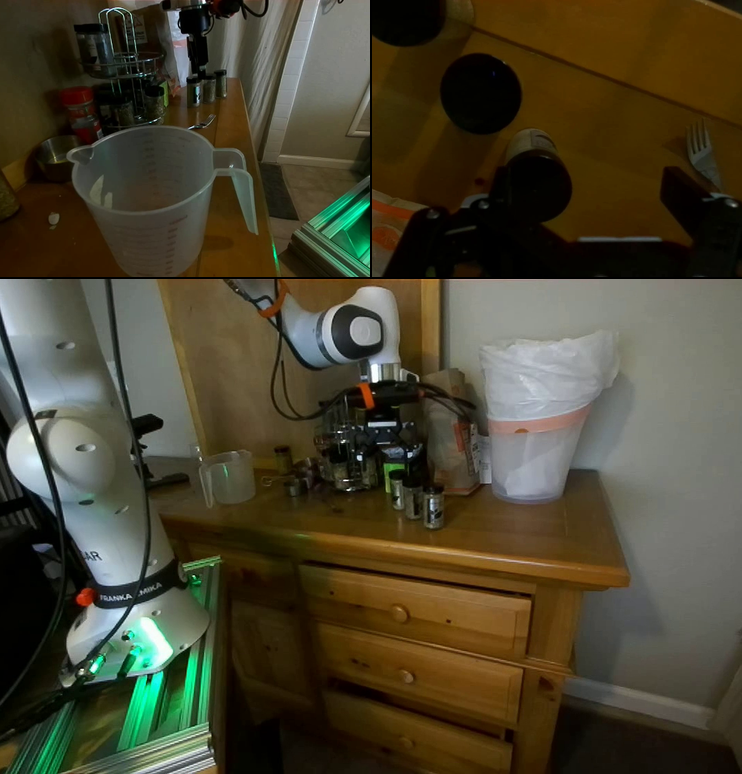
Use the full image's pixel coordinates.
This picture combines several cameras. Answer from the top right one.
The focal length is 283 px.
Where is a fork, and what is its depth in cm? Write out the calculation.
Location: (706, 161)
Opposite edges: (689, 160), (713, 153)
Span in the image = √((713 - 689)² + (160 - 153)²) = 25 px
Actual span ≈ 2.2 cm
Depth = focal length × actual span / span in the image = 283 × 2.2 / 25 = 24.9 cm
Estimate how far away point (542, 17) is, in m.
0.23
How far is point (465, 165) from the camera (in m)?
0.26
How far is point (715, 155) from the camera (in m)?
0.26
